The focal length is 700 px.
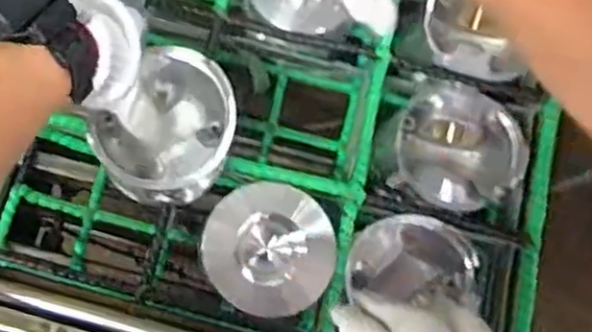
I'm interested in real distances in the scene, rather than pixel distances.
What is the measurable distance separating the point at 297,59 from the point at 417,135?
0.439ft

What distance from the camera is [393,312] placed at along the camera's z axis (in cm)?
37.6

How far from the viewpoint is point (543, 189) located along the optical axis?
64.9cm

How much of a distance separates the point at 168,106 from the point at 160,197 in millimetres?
75

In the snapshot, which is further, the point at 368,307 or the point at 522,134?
the point at 522,134

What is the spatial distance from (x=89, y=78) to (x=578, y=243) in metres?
0.519

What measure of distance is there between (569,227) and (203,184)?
0.393 metres

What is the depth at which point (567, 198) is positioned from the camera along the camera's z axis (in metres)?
0.750

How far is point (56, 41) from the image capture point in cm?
39.1

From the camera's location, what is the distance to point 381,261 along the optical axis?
0.631 m

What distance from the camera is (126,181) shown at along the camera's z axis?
20.16 inches

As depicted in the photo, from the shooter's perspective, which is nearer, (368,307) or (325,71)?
(368,307)

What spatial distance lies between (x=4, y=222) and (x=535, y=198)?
19.22 inches

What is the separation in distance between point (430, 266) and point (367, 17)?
25.9cm

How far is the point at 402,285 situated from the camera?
0.662 metres

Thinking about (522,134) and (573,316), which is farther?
(573,316)

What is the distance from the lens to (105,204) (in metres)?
0.666

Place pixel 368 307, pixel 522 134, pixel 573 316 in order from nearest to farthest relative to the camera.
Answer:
pixel 368 307 < pixel 522 134 < pixel 573 316

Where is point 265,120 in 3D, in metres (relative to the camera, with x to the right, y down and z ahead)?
(-0.032, -0.047, 0.721)

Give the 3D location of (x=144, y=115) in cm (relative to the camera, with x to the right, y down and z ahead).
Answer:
(-11.3, -3.8, 50.9)

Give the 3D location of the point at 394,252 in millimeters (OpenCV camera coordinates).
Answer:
(82, 75, 637)

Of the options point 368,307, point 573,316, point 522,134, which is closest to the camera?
point 368,307

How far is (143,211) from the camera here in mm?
671
